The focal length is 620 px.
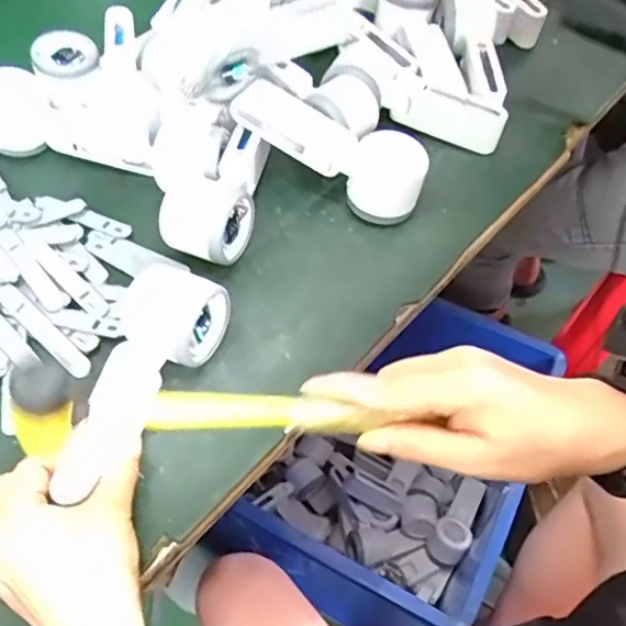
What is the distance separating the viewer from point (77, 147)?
54.6 cm

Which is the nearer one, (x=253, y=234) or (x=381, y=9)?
(x=253, y=234)

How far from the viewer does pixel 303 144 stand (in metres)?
0.507

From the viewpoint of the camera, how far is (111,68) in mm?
561

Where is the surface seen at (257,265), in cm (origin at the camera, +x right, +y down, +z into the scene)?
(-4.4, -3.8, 49.1)

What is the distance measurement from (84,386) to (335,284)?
0.652ft

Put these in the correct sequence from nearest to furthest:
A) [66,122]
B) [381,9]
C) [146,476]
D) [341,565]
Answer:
1. [146,476]
2. [66,122]
3. [381,9]
4. [341,565]

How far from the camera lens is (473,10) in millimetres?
623

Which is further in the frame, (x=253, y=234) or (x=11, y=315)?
(x=253, y=234)

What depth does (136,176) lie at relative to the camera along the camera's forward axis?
0.551 m

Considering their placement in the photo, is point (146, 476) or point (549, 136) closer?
point (146, 476)

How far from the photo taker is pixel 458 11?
0.620 m

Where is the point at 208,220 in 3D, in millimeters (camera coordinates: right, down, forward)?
(-79, -70, 465)

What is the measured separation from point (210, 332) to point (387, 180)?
0.197 metres

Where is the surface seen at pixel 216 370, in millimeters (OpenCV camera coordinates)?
(-66, 40, 426)

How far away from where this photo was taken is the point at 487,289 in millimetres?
999

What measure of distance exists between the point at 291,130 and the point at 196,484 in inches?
11.59

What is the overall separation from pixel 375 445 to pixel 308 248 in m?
0.225

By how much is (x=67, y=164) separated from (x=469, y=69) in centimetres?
38.9

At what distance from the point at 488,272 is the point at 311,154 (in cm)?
54.3

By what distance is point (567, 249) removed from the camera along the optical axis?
82.7 cm

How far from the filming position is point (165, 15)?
65.2 centimetres

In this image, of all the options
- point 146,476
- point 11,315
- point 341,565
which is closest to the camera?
point 146,476
